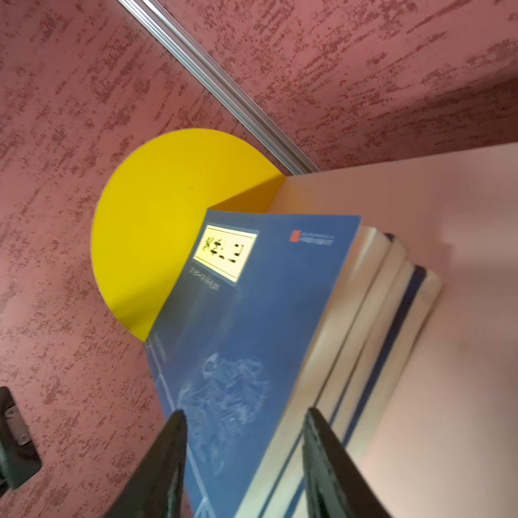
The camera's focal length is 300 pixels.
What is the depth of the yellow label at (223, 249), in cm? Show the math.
True span ≈ 3.1 cm
Edge pixels: (214, 271), (232, 229)
Span in the image = √((232 − 214)² + (271 − 229)²) = 46 px
Distance = focal length × true span / span in the image = 300 × 3.1 / 46 = 20.2 cm
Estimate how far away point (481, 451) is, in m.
0.09
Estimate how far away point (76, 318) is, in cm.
53.0
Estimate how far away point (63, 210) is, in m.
0.51
